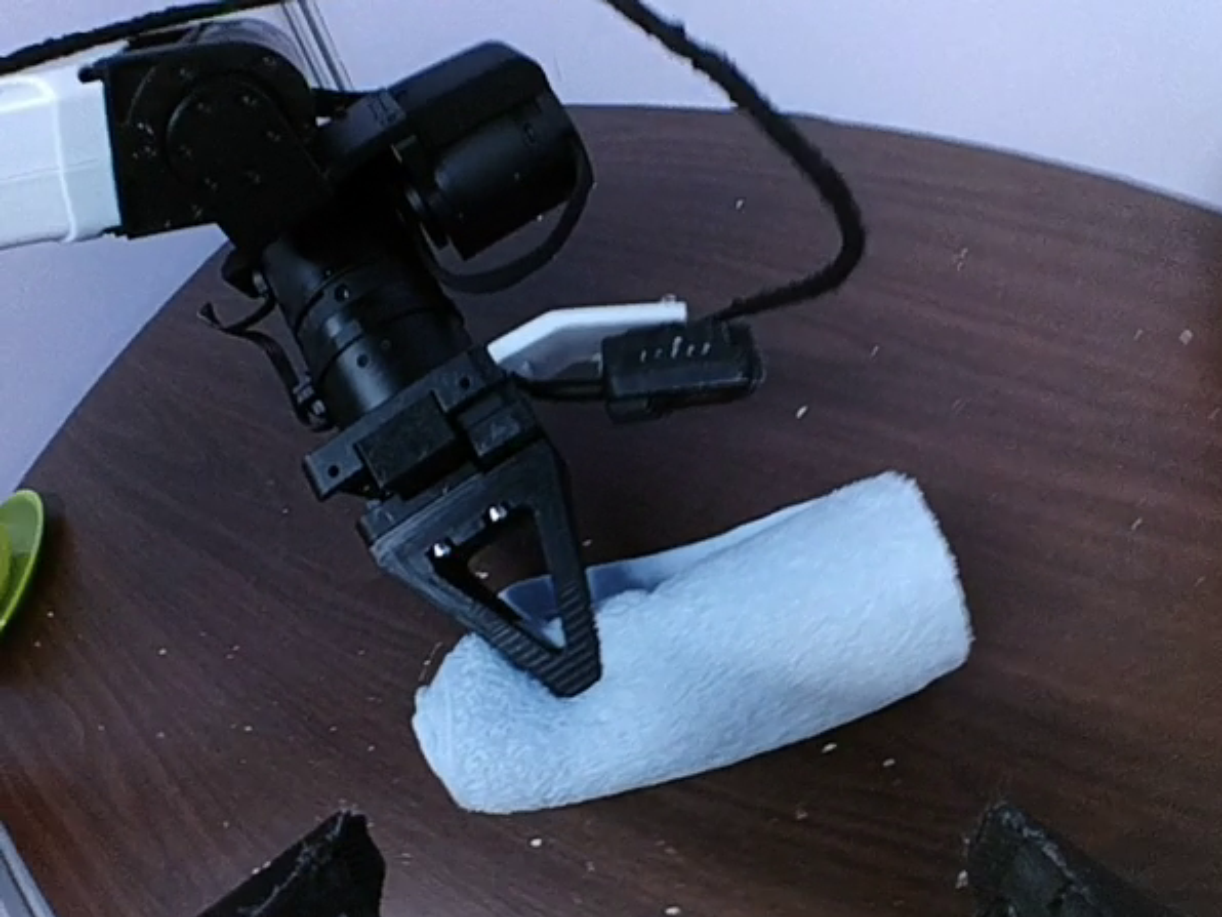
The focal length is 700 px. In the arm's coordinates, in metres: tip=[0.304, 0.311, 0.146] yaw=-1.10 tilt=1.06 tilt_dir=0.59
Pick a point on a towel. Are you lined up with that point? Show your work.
Towel: pixel (776, 630)
Where the gripper would land if it went straight down: (764, 897)
Gap right in the picture ≈ 0.013 m
Gap up in the picture ≈ 0.073 m
Picture right, in the arm's axes = (cos(yaw), sin(yaw)) = (cos(-1.10), sin(-1.10)) = (0.454, -0.891)
Picture up, in the arm's axes = (-sin(yaw), cos(yaw)) = (0.891, 0.454)
Move = gap right × picture right + gap up × picture up = 0.013 × (0.454, -0.891) + 0.073 × (0.891, 0.454) = (0.071, 0.022) m
Goal = tip + move = (0.304, 0.311) + (0.071, 0.022) = (0.375, 0.333) m
Length of the move = √(0.071² + 0.022²) = 0.074 m
Lined up (within 0.02 m)? 0.074 ≥ 0.02, so no
